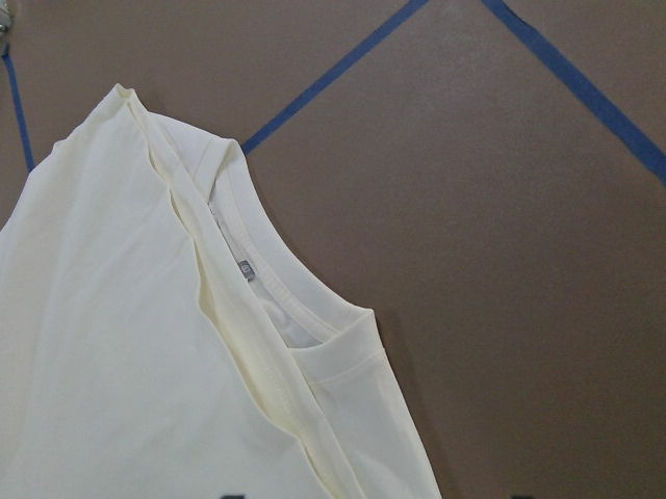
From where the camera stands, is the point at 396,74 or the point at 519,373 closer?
the point at 519,373

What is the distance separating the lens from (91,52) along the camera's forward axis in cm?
47.9

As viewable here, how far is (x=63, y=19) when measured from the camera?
521mm

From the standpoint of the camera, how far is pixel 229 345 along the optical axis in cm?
31.2

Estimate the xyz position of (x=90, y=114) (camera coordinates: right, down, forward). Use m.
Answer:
(-0.226, -0.123, 0.445)

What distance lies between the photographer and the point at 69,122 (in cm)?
46.7

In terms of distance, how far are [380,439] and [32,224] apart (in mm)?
381

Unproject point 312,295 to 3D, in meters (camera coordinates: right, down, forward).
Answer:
(-0.013, 0.029, 0.296)

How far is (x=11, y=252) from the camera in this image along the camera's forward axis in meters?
0.45

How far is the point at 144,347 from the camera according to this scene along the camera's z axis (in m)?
0.34

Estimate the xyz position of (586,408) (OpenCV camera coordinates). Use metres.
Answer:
(0.115, 0.073, 0.218)

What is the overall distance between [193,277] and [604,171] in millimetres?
262

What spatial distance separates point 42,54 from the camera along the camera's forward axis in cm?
52.3

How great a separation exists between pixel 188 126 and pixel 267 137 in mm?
81

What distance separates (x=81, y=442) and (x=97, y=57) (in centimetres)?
35.4

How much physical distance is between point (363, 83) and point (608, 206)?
0.548 ft

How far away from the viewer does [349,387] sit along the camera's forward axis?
0.27m

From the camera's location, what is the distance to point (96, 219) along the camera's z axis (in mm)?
405

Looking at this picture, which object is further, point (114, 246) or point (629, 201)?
point (114, 246)

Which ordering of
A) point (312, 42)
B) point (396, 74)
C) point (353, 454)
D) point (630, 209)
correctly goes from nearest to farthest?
point (630, 209) < point (353, 454) < point (396, 74) < point (312, 42)

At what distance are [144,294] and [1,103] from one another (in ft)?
1.16

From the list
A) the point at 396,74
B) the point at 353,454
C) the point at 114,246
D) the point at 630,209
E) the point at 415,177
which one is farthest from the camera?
the point at 114,246
